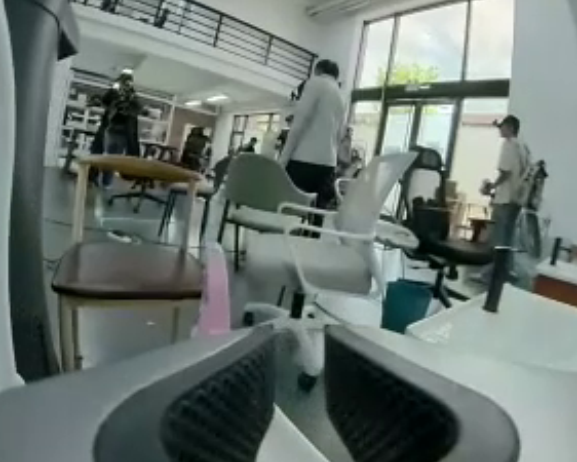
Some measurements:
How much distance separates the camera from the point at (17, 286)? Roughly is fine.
0.4 m
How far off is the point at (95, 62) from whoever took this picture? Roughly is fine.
4.7 m
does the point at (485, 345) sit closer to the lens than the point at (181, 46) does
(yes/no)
Yes
